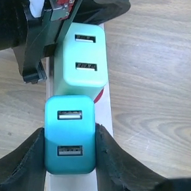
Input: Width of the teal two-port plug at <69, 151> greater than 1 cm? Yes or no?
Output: Yes.
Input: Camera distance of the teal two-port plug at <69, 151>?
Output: 4.8 in from the camera.
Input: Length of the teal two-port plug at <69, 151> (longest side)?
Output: Around 1.4 in long.
